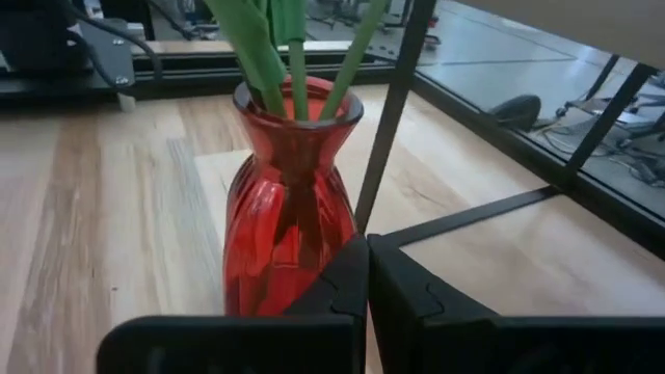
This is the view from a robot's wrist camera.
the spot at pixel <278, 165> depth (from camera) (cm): 10.1
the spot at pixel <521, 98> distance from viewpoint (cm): 33.3
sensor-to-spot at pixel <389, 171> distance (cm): 26.8
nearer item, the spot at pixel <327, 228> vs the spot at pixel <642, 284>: spot at pixel <327, 228>
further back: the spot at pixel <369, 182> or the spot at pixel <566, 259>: spot at pixel <566, 259>
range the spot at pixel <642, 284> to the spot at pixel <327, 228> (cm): 22.2
